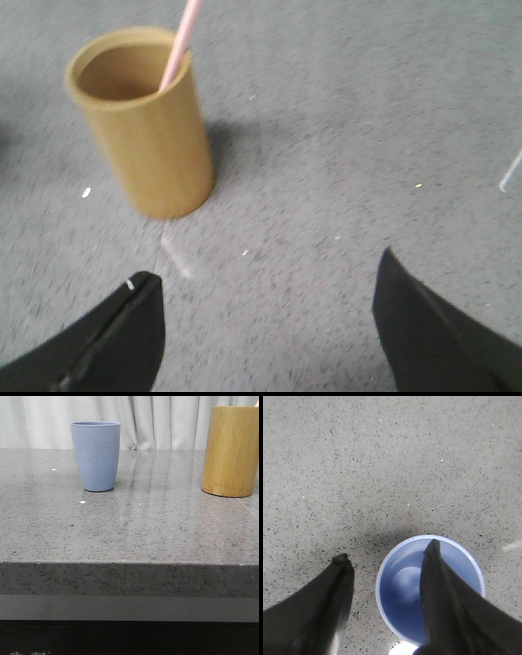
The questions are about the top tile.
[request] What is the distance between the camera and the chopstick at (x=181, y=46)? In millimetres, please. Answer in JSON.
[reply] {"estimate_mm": 263}
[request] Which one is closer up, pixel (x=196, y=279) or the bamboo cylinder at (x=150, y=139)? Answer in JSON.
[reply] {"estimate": "bamboo cylinder at (x=150, y=139)"}
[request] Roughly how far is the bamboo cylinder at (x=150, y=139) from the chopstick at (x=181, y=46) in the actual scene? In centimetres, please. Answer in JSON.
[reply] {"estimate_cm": 6.4}
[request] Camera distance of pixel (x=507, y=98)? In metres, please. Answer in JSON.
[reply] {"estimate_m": 0.404}
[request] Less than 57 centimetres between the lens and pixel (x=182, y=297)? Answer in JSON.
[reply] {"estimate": true}
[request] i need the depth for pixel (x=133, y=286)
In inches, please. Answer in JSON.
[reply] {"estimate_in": 4.0}
